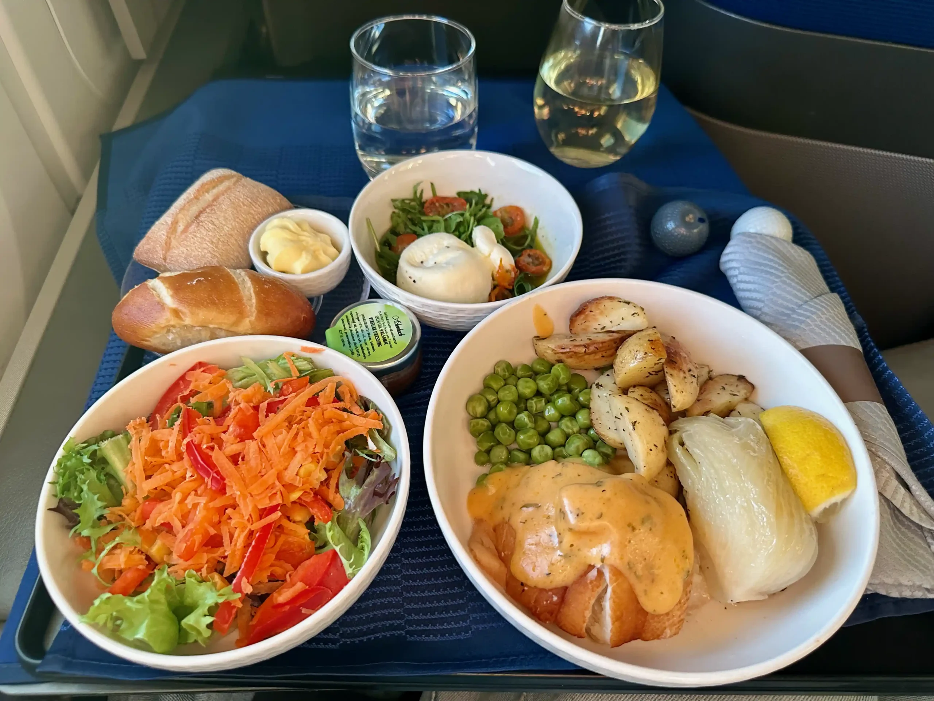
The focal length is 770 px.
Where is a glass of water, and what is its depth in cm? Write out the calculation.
Pixel: (412, 88)
Edges: (393, 164), (429, 15)
Span in the image = sqrt((429 - 393)**2 + (164 - 15)**2) = 153 px
Actual span ~ 8.7 cm
Distance from the camera = focal length * actual span / span in the image = 770 * 8.7 / 153 = 43.8 cm
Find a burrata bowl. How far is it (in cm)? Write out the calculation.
Pixel: (453, 180)
Edges: (350, 234), (576, 207)
Span in the image = sqrt((576 - 350)**2 + (234 - 207)**2) = 228 px
Actual span ~ 12.4 cm
Distance from the camera = focal length * actual span / span in the image = 770 * 12.4 / 228 = 41.9 cm
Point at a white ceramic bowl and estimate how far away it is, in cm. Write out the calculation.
Pixel: (712, 623)
Edges: (473, 332), (835, 627)
Span in the image = sqrt((835 - 473)**2 + (627 - 332)**2) = 467 px
Actual span ~ 18.9 cm
Distance from the camera = focal length * actual span / span in the image = 770 * 18.9 / 467 = 31.2 cm
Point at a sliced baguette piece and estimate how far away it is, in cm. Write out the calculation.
Pixel: (208, 309)
Edges: (111, 316), (309, 303)
Span in the image = sqrt((309 - 111)**2 + (316 - 303)**2) = 198 px
Actual span ~ 9.1 cm
Distance from the camera = focal length * actual span / span in the image = 770 * 9.1 / 198 = 35.4 cm
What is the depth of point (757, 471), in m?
0.301
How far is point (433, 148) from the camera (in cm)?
44.5
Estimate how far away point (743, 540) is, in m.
0.294
